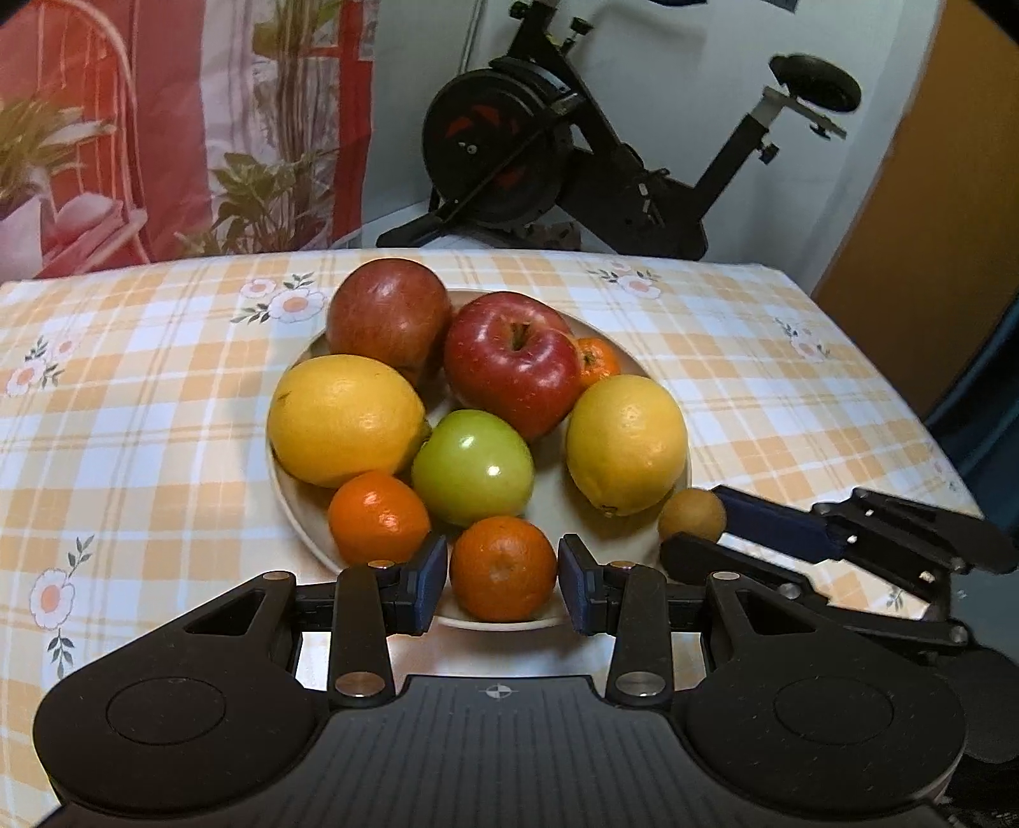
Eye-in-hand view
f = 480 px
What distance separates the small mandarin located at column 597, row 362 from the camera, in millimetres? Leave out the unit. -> 243
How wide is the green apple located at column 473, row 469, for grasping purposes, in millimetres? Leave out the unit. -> 45
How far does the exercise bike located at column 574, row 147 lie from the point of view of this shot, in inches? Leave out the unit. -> 40.4
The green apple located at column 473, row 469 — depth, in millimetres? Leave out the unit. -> 173
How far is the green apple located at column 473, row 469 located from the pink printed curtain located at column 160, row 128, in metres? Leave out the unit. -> 0.601
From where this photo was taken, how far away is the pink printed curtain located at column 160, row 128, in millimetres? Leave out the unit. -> 381
